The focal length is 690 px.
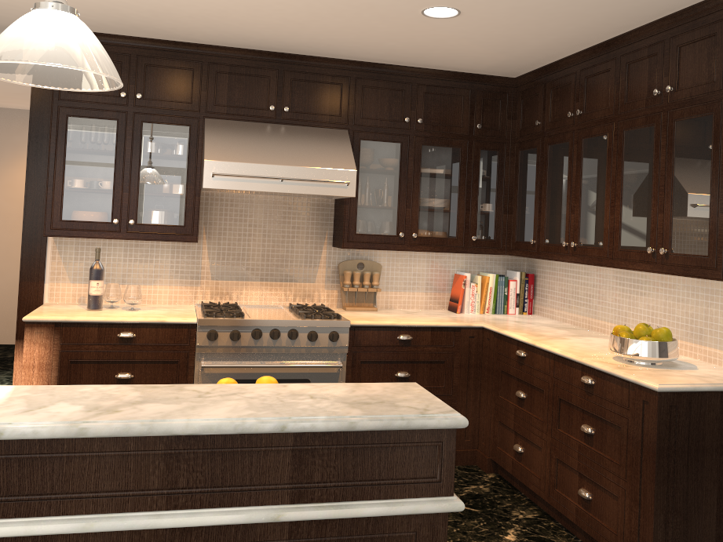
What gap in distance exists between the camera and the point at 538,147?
4.51 meters

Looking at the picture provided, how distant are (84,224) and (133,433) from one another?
10.1ft

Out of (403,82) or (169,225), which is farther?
(403,82)

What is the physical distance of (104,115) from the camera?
414 centimetres

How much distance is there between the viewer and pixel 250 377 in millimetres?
4172

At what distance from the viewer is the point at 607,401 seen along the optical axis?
129 inches

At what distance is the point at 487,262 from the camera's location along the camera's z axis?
5.19 metres

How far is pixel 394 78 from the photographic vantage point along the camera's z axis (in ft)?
15.1

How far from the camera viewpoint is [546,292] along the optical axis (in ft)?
16.3

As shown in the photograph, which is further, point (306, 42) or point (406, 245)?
point (406, 245)

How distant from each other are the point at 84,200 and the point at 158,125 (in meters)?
0.64

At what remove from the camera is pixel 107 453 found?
140cm

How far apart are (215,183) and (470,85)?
1.92m

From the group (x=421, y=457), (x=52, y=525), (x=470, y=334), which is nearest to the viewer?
(x=52, y=525)

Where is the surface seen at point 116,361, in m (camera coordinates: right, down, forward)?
(-1.39, 0.51, 3.99)

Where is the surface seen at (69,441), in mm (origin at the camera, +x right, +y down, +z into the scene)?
(-570, 332, 1383)

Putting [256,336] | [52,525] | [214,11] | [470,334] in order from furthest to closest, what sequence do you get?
[470,334] → [256,336] → [214,11] → [52,525]

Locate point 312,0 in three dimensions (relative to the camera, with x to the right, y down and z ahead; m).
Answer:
(-0.24, -1.32, 3.29)

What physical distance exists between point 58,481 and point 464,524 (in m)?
2.70

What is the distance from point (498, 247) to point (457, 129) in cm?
88

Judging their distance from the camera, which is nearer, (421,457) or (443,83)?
(421,457)

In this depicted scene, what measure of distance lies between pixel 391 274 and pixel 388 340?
728mm

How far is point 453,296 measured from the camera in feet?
16.6
